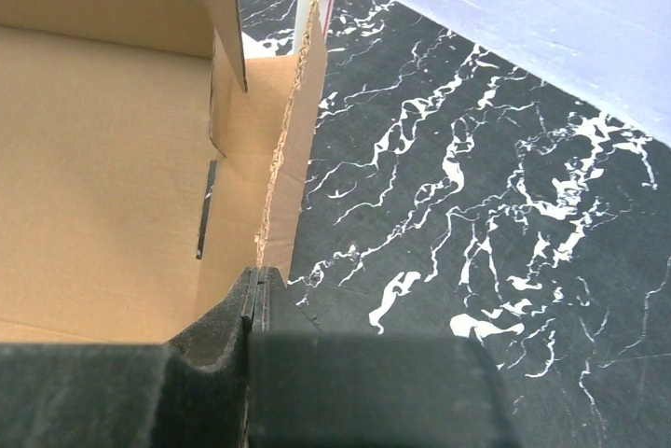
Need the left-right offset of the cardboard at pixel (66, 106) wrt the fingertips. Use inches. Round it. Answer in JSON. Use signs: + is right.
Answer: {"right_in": -5}
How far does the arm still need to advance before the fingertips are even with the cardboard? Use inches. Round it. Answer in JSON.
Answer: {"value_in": 5}
